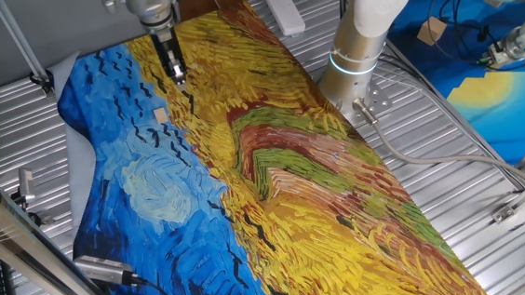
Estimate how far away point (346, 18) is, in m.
0.998
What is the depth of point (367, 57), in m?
1.051
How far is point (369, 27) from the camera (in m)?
0.967
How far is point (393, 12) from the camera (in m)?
0.937
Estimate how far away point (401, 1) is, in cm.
91.5
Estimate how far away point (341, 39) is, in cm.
104.5
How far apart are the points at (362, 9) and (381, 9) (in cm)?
4.1
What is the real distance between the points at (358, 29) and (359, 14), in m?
0.049
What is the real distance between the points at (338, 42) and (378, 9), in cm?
15.4
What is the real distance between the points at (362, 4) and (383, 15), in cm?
6.2
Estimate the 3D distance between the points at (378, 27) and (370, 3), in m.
0.082
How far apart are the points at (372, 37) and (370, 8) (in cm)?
9.5
